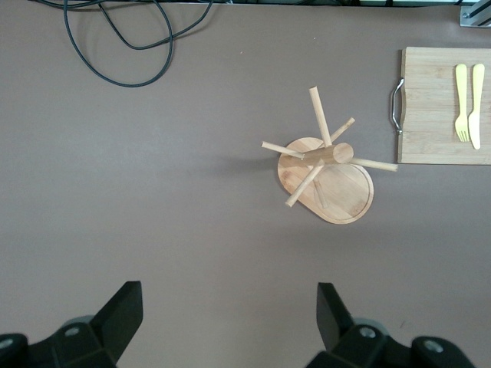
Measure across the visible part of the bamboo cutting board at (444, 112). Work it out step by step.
True size ≈ 23.7 cm
Opposite edges: (444, 163), (446, 48)
Apparent size = √((446 − 444)² + (163 − 48)²) = 115 px
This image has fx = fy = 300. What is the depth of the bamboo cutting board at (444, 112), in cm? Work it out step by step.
Distance from the camera = focal length × true size / apparent size = 300 × 23.7 / 115 = 61.8 cm
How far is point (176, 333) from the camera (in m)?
0.644
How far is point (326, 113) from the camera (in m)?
0.627
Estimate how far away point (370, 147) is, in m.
0.633
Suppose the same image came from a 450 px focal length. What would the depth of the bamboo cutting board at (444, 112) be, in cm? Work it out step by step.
Distance from the camera = focal length × true size / apparent size = 450 × 23.7 / 115 = 92.7 cm
